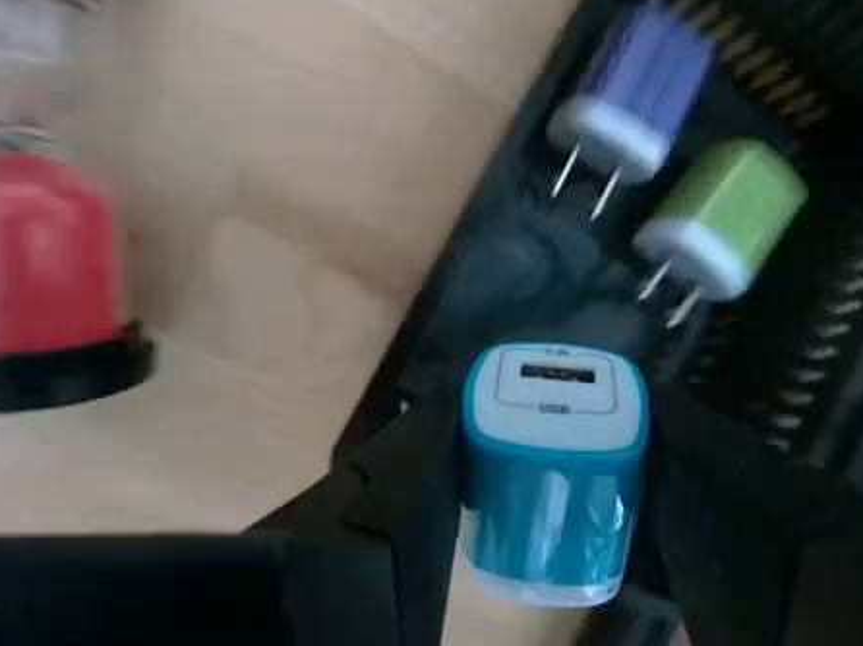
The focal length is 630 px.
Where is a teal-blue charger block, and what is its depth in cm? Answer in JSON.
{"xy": [554, 457], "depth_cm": 8.3}
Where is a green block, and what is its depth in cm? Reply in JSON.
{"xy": [728, 211], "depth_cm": 17.5}
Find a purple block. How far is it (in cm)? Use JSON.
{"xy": [633, 84], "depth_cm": 15.9}
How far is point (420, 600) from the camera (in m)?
0.071
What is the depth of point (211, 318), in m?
0.164
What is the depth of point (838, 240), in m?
0.186
